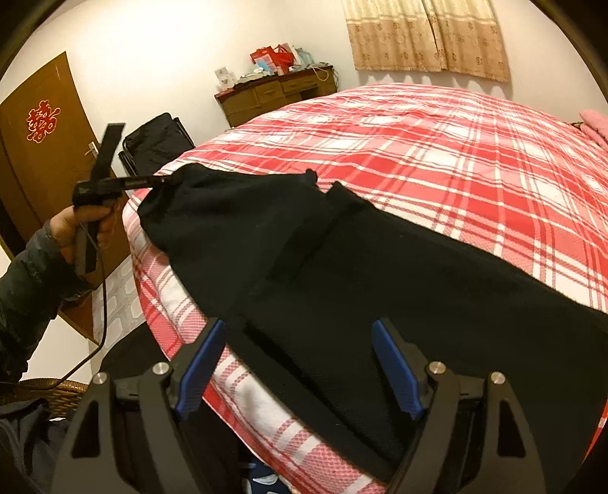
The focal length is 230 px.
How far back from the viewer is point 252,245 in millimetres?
200

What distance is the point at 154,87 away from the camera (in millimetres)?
1353

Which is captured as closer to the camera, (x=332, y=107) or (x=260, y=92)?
(x=332, y=107)

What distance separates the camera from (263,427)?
4.85 inches

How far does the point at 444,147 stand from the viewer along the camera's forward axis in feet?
0.839

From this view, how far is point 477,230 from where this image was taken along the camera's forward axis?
0.145 meters

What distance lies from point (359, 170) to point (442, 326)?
0.673 ft

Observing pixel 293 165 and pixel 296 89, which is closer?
pixel 293 165

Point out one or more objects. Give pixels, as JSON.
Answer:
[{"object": "brown door", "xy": [42, 152]}]

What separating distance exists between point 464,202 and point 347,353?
0.174 metres

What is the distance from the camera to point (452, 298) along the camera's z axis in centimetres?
11.1

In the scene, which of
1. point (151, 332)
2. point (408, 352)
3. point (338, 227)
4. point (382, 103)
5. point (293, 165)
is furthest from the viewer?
point (382, 103)

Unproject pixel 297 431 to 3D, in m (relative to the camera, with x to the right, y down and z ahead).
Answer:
(0.001, 0.102, 0.111)

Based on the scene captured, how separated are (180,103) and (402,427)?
2.438 m

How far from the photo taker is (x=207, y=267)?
0.215m

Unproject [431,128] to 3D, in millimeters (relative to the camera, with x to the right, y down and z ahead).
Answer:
(246, -238, 320)

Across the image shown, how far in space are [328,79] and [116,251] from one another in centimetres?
272.4

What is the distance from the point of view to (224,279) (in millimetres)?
195
